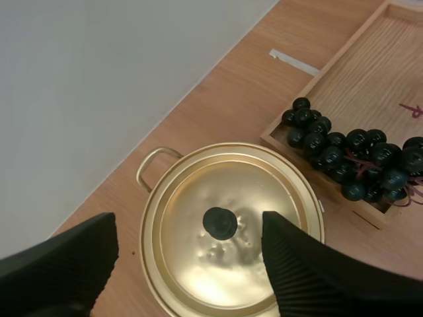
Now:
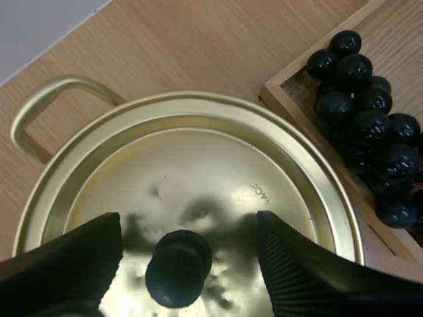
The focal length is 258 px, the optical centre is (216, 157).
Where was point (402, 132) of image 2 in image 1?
[335, 141]
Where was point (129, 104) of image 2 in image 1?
[186, 156]
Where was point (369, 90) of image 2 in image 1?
[312, 124]
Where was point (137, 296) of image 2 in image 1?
[202, 250]
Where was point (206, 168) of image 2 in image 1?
[229, 179]
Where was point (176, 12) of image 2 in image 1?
[205, 110]
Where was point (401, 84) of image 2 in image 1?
[348, 118]
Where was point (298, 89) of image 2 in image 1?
[283, 135]
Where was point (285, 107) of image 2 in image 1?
[275, 146]
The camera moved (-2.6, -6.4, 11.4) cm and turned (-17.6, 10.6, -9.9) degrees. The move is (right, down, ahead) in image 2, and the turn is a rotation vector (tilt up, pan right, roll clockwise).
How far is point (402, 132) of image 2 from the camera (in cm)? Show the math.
Same point in image 1: (335, 141)
Lens distortion: small
Corrected for the turn = (335, 141) rotated by (17.6, -10.6, 9.9) degrees = (294, 79)
Disparity in x = 294 − 402 = -108 px
Pixels from centre = 294 − 216 = 78 px
Depth = (focal length × move right − pixels from centre × move ahead) / disparity = (258 × (-2.6) − 78 × 11.4) / (-108) = (-670.8 − 889.2) / (-108) = -1560 / (-108) = 14.4 cm
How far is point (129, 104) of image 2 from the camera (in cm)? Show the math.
Same point in image 1: (186, 156)
Lens distortion: small
Corrected for the turn = (186, 156) rotated by (17.6, -10.6, 9.9) degrees = (141, 62)
Disparity in y = 62 − 104 = -42 px
Pixels from centre = 62 − 157 = -95 px
Depth = (focal length × move down − pixels from centre × move ahead) / disparity = (258 × (-6.4) − (-95) × 11.4) / (-42) = (-1651.2 − (-1083)) / (-42) = -568.2 / (-42) = 13.5 cm
